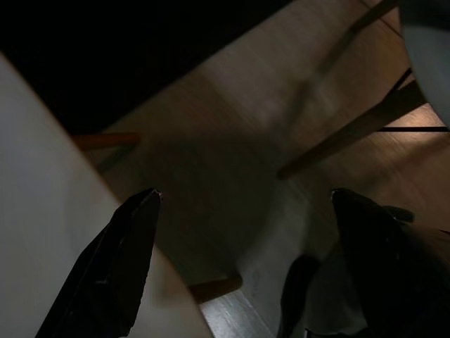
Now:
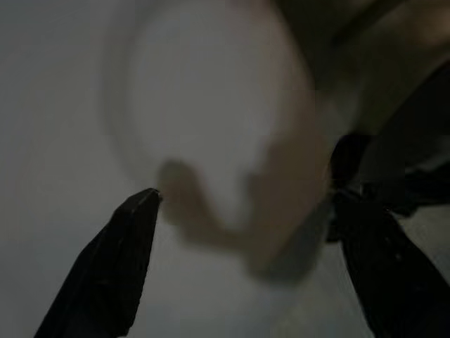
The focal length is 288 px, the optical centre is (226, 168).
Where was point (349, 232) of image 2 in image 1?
on the gripper
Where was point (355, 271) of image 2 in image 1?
on the gripper
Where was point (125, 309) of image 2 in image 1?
on the gripper
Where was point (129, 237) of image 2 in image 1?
on the gripper
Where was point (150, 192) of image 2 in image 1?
on the gripper
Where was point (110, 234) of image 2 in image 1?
on the gripper
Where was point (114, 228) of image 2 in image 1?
on the gripper
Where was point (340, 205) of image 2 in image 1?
on the gripper
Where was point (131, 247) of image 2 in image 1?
on the gripper
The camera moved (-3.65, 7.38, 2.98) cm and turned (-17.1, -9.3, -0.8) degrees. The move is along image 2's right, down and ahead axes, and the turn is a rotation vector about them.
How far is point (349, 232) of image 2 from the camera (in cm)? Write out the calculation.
Match in image 1: it moves with the camera, so can't triangulate
Depth by eye ≈ 9.7 cm
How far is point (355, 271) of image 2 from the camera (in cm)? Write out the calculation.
Match in image 1: it moves with the camera, so can't triangulate
Depth by eye ≈ 9.1 cm
